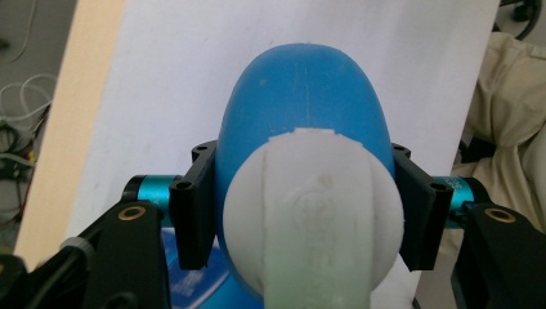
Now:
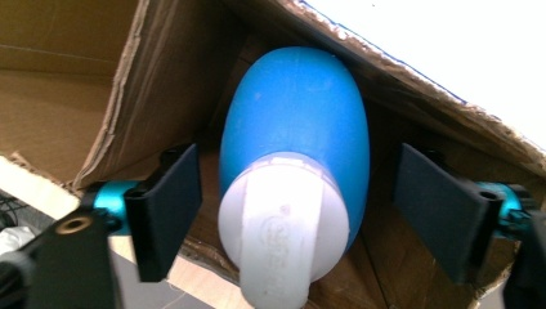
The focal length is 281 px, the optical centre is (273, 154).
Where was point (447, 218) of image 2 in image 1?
on the gripper
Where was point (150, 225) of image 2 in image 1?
on the gripper
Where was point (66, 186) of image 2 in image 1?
out of view
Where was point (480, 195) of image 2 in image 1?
on the gripper
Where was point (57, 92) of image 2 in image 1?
out of view
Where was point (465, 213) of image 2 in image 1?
on the gripper
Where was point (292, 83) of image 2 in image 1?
moved
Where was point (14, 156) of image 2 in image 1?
out of view
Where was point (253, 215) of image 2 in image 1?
moved
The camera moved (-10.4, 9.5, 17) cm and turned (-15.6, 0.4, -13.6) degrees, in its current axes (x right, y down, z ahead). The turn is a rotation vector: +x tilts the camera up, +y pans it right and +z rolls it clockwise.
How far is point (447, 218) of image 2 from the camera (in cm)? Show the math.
Match in image 1: it moves with the camera, so can't triangulate
Estimated depth ≈ 7.5 cm
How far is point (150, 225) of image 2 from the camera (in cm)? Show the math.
Match in image 1: it moves with the camera, so can't triangulate
Estimated depth ≈ 7.0 cm
